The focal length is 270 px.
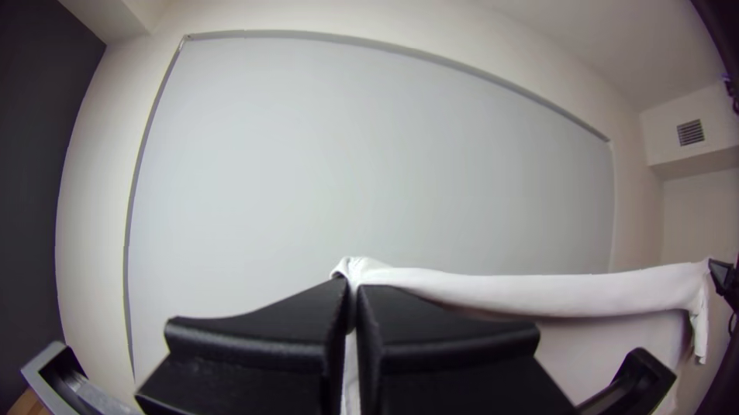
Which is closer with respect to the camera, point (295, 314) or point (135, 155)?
point (295, 314)

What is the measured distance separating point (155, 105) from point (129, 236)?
42.2 centimetres

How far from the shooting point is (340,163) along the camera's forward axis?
0.64m

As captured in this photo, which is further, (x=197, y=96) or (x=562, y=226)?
(x=562, y=226)

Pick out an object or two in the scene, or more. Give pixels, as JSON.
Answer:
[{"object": "t-shirt", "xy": [539, 296]}]

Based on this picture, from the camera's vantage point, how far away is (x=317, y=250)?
622 millimetres

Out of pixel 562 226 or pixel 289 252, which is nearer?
pixel 289 252

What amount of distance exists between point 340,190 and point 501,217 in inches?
17.18

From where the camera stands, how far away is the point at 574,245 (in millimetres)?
700

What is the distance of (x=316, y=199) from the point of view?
627 mm

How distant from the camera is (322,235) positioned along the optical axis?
62.5cm

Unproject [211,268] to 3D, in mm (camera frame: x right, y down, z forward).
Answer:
(-404, 157, 591)

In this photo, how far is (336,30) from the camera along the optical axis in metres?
0.68

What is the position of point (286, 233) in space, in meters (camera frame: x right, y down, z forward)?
(-0.197, 0.062, 0.616)

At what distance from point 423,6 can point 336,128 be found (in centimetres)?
56.9

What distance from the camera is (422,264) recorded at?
0.64 m

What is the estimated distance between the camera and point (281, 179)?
0.62m

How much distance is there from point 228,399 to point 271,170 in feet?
2.10
